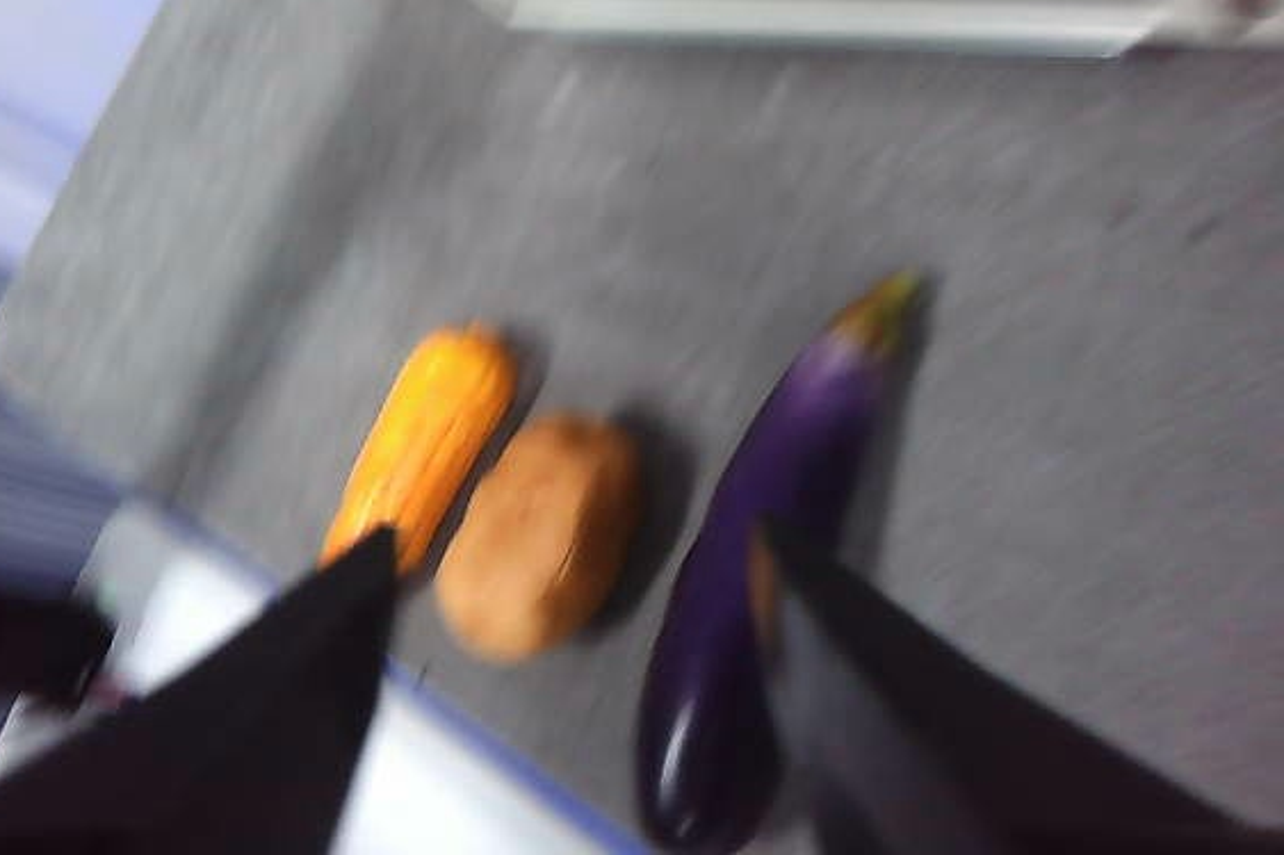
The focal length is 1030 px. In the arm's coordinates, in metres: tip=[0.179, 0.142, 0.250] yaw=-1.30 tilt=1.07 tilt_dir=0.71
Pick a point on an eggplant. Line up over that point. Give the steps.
Eggplant: pixel (708, 753)
Where the gripper would land: (1086, 763)
Error right in the image ≈ -0.091 m
Error up in the image ≈ 0.005 m
Image right, in the arm's axes = (cos(yaw), sin(yaw)) = (cos(-1.30), sin(-1.30)) = (0.267, -0.964)
Image up, in the arm's axes = (-sin(yaw), cos(yaw)) = (0.964, 0.267)
Move = error right × image right + error up × image up = -0.091 × (0.267, -0.964) + 0.005 × (0.964, 0.267) = (-0.019, 0.089) m
Goal = tip + move = (0.179, 0.142) + (-0.019, 0.089) = (0.160, 0.231) m
Distance to move = √((-0.019)² + 0.089²) = 0.091 m
Lined up before moving (within 0.02 m)? 0.091 ≥ 0.02, so no
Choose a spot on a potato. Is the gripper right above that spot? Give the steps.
Potato: pixel (537, 552)
Where the gripper would land: (1086, 763)
Error right in the image ≈ -0.146 m
Error up in the image ≈ 0.070 m
Image right, in the arm's axes = (cos(yaw), sin(yaw)) = (cos(-1.30), sin(-1.30)) = (0.267, -0.964)
Image up, in the arm's axes = (-sin(yaw), cos(yaw)) = (0.964, 0.267)
Move = error right × image right + error up × image up = -0.146 × (0.267, -0.964) + 0.070 × (0.964, 0.267) = (0.028, 0.159) m
Goal = tip + move = (0.179, 0.142) + (0.028, 0.159) = (0.207, 0.301) m
Distance to move = √(0.028² + 0.159²) = 0.161 m
Lined up (within 0.02 m)? 0.161 ≥ 0.02, so no
